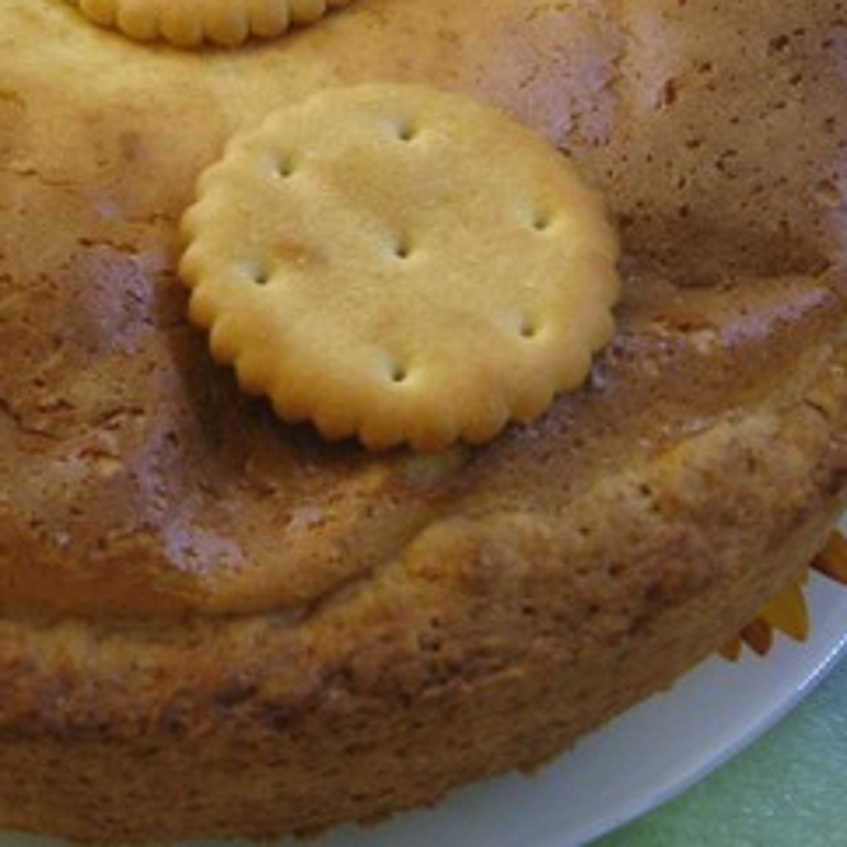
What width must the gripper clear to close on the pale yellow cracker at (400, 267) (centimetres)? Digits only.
5.5
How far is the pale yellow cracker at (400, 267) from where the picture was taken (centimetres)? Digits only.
40.1
